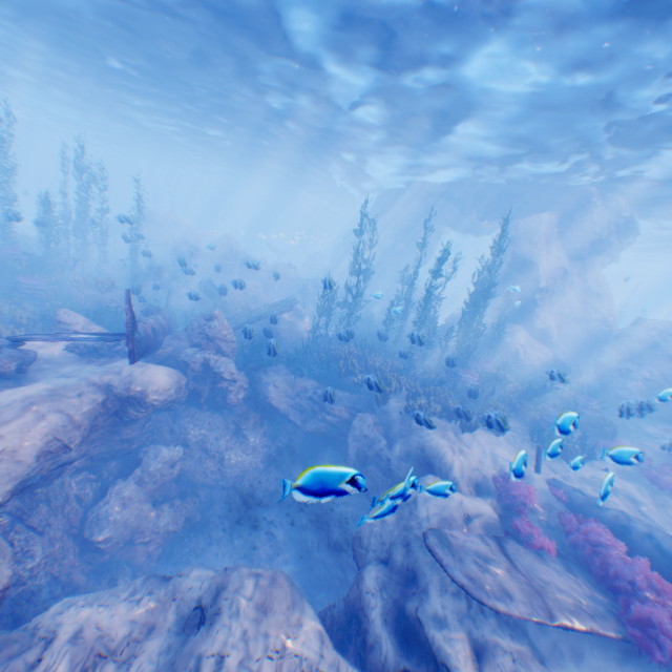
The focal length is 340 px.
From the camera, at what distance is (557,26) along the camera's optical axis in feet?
30.8

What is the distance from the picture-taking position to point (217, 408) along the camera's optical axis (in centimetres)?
1273

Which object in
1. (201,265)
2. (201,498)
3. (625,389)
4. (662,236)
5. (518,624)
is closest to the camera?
(518,624)

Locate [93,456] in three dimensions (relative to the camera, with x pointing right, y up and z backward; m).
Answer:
(-7.02, -3.49, -9.74)

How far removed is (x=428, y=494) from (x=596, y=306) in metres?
24.6

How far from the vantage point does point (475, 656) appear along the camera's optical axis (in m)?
5.69

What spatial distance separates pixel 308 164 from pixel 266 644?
35.2 metres

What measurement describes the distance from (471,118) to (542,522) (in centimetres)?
1677

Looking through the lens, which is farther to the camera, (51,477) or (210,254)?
(210,254)

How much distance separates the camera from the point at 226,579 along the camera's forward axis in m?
6.19

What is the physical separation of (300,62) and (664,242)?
37.9m

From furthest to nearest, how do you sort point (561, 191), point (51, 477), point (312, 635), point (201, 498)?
point (561, 191) → point (201, 498) → point (51, 477) → point (312, 635)

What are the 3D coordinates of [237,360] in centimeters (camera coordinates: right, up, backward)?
(-423, -106, -1446)

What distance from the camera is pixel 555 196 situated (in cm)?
2269

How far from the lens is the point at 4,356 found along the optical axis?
8.53 m

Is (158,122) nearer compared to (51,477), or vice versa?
(51,477)

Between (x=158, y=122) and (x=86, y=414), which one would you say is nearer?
(x=86, y=414)

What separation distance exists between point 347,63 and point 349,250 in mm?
30066

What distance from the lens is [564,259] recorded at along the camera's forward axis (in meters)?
22.5

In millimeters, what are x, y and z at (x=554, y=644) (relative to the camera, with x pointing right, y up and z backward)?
(3991, -5618, -6125)

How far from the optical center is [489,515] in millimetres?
8352

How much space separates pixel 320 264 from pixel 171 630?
3828cm

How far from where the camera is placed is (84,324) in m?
11.9
